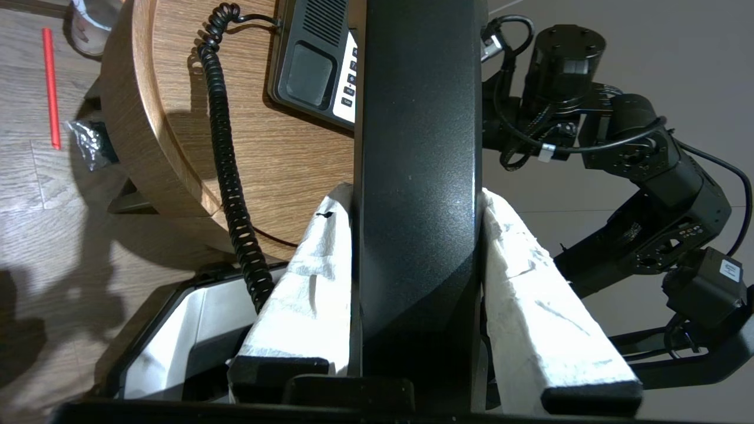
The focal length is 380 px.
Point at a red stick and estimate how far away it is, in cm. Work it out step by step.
Location: (52, 89)
Endpoints: (46, 28), (56, 149)
Size in the image = √((56 - 46)² + (149 - 28)²) = 121 px
Actual size ≈ 24.2 cm
Distance from the camera = focal length × actual size / size in the image = 380 × 24.2 / 121 = 76.0 cm
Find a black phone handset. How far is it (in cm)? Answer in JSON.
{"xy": [419, 176], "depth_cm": 9.4}
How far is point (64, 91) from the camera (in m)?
0.77
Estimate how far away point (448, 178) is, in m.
0.09
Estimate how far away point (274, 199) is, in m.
0.41
